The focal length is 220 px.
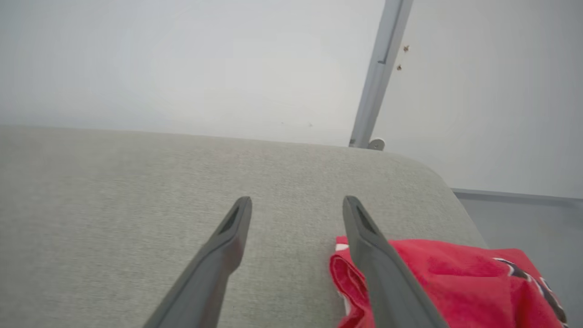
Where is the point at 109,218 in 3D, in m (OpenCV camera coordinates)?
(-0.202, 0.061, 0.249)

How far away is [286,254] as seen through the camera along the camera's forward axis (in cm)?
23.8

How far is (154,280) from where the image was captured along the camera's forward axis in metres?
0.204

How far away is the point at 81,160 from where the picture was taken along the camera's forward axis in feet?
1.077

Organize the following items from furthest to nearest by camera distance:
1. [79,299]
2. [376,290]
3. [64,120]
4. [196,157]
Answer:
[64,120], [196,157], [79,299], [376,290]

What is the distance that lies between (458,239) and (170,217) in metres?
0.349

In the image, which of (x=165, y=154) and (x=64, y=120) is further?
(x=64, y=120)

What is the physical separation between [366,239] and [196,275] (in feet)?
0.187

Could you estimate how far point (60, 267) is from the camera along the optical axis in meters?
0.203

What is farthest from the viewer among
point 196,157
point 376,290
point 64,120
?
point 64,120

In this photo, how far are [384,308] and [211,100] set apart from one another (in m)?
0.531

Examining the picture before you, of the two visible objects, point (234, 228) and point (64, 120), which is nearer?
point (234, 228)

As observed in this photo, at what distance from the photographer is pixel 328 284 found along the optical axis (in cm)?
22.1

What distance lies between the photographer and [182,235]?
0.793 ft

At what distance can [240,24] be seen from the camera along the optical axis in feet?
1.379

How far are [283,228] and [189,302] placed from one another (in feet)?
0.679

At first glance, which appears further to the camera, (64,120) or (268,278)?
(64,120)

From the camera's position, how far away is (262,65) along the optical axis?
1.544ft

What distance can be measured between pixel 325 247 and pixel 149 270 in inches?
6.99

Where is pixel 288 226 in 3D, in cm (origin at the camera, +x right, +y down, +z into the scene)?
(-0.2, 7.4, 26.5)

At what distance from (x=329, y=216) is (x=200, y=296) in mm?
238

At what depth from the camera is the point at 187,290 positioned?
6.3cm

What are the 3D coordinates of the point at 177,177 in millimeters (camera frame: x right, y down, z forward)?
(-155, 19, 310)
